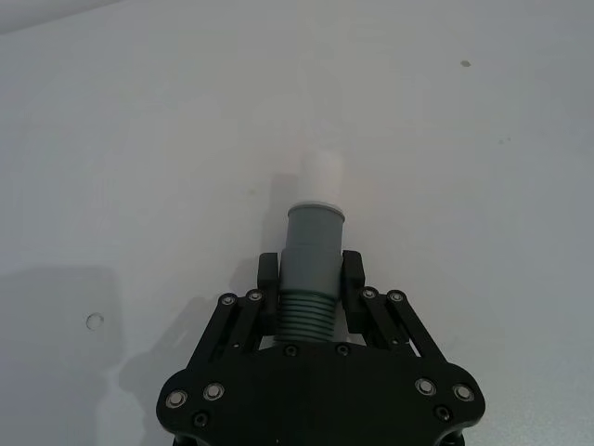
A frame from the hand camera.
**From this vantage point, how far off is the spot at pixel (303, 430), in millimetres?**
Roughly 91 mm

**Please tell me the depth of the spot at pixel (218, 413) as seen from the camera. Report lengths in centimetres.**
Roughly 9.5 cm

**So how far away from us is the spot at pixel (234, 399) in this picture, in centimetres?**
Roughly 9.9 cm

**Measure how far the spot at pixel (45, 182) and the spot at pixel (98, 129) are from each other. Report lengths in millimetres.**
Roughly 43 mm

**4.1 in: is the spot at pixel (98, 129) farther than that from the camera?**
Yes

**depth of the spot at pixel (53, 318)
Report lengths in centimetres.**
Roughly 17.3 cm

